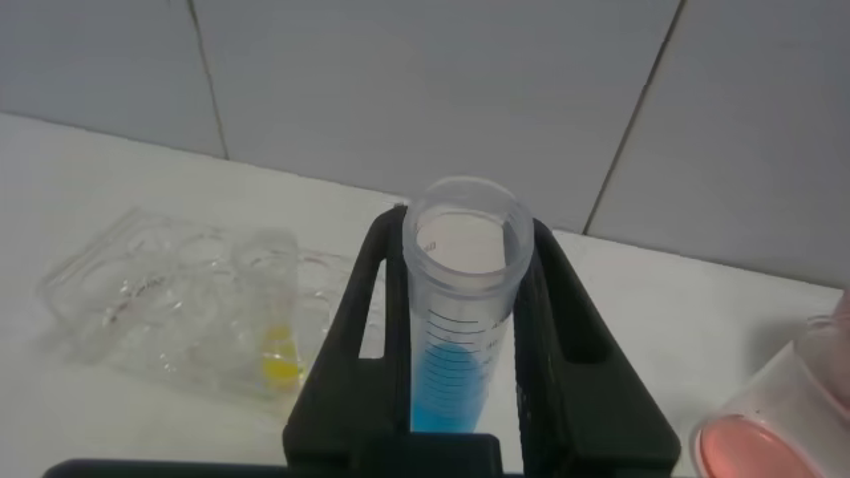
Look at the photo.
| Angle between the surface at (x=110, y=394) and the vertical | 90 degrees |
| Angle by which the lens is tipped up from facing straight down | 51 degrees |
